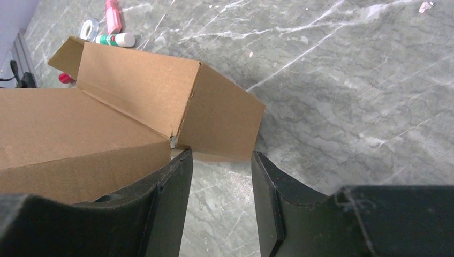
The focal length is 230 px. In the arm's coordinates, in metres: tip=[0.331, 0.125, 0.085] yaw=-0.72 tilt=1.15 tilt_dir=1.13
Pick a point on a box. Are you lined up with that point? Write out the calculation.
Box: pixel (89, 134)
Going straight down, the gripper lands at: (269, 162)
Gap right in the picture ≈ -0.054 m
Gap up in the picture ≈ 0.011 m
Picture right, in the arm's axes = (cos(yaw), sin(yaw)) = (cos(-0.72), sin(-0.72)) = (0.752, -0.659)
Picture up, in the arm's axes = (-sin(yaw), cos(yaw)) = (0.659, 0.752)
Move = gap right × picture right + gap up × picture up = -0.054 × (0.752, -0.659) + 0.011 × (0.659, 0.752) = (-0.033, 0.044) m
Target = tip + move = (0.331, 0.125) + (-0.033, 0.044) = (0.298, 0.169) m
Distance to move = √((-0.033)² + 0.044²) = 0.055 m
Lined up (within 0.02 m)? 0.055 ≥ 0.02, so no
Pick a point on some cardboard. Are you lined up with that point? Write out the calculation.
Cardboard: pixel (77, 150)
Going straight down, the gripper lands at: (269, 162)
Gap right in the picture ≈ -0.039 m
Gap up in the picture ≈ 0.000 m
Picture right, in the arm's axes = (cos(yaw), sin(yaw)) = (cos(-0.72), sin(-0.72)) = (0.752, -0.659)
Picture up, in the arm's axes = (-sin(yaw), cos(yaw)) = (0.659, 0.752)
Move = gap right × picture right + gap up × picture up = -0.039 × (0.752, -0.659) + 0.000 × (0.659, 0.752) = (-0.029, 0.026) m
Target = tip + move = (0.331, 0.125) + (-0.029, 0.026) = (0.302, 0.151) m
Distance to move = √((-0.029)² + 0.026²) = 0.039 m
Lined up (within 0.02 m)? 0.039 ≥ 0.02, so no
